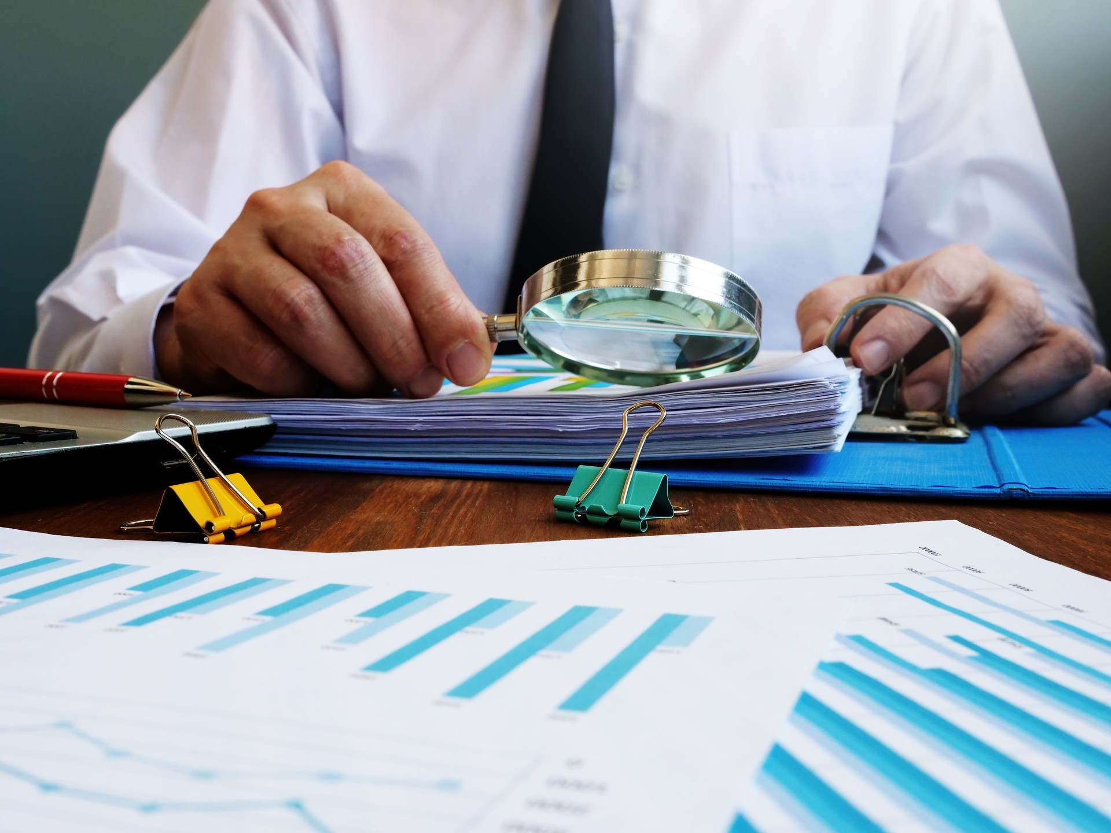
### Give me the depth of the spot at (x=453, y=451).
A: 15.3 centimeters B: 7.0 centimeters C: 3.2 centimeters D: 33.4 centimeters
D

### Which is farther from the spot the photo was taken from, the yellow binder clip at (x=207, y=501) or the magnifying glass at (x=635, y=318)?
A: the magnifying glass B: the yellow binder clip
A

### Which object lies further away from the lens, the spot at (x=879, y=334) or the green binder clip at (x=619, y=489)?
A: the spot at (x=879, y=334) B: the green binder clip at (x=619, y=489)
A

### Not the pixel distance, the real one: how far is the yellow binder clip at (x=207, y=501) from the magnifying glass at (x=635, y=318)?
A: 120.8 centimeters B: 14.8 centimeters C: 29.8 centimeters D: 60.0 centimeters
B

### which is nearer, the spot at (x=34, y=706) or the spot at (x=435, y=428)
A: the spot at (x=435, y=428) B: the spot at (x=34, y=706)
B

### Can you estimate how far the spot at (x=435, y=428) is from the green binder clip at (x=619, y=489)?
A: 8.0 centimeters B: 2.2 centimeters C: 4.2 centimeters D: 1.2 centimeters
A

